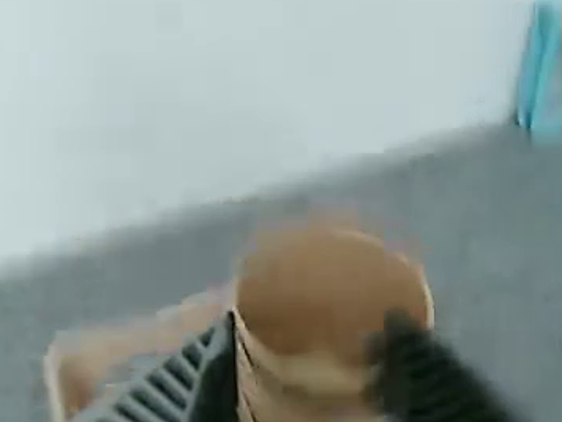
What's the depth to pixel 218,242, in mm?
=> Somewhere near 497 mm.
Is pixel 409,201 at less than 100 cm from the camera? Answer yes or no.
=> yes
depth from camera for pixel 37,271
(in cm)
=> It's about 47.9 cm away.
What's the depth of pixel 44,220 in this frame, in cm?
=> About 51.0 cm from the camera.
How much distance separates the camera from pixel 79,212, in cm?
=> The camera is 51.9 cm from pixel 79,212.
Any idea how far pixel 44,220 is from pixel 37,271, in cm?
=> My estimate is 4.6 cm.
